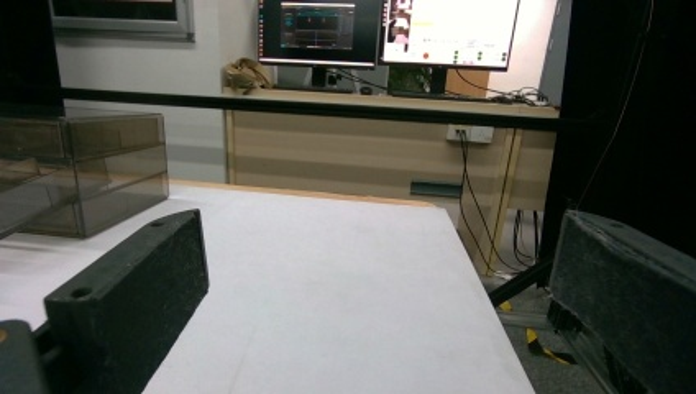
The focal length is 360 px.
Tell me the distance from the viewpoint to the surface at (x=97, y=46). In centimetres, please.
About 142.8 cm

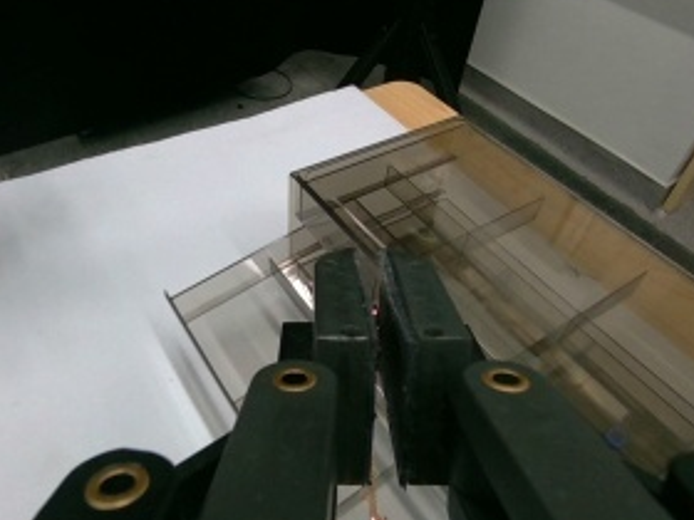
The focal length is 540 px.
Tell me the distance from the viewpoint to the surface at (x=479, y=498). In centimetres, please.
About 6.9 cm

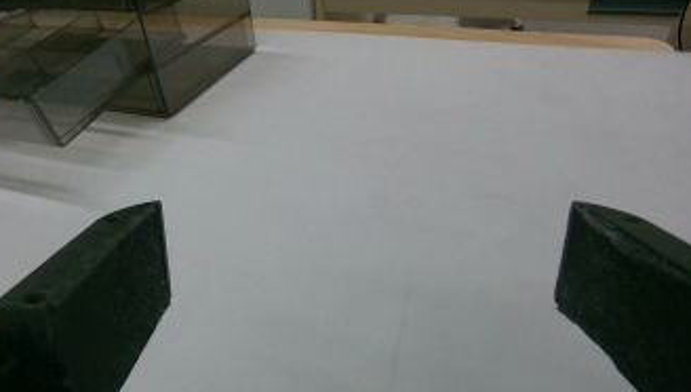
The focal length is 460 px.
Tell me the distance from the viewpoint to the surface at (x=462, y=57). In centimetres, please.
About 36.8 cm

